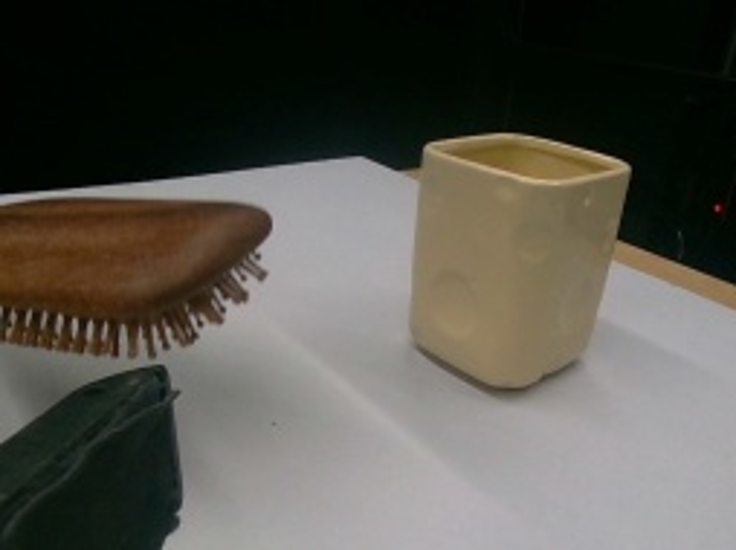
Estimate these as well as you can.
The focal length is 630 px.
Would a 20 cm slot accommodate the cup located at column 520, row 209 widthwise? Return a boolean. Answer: true
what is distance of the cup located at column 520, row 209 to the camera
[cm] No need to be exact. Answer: The camera is 26 cm from the cup located at column 520, row 209.
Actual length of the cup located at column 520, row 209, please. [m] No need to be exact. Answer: I'd guess 0.13 m.
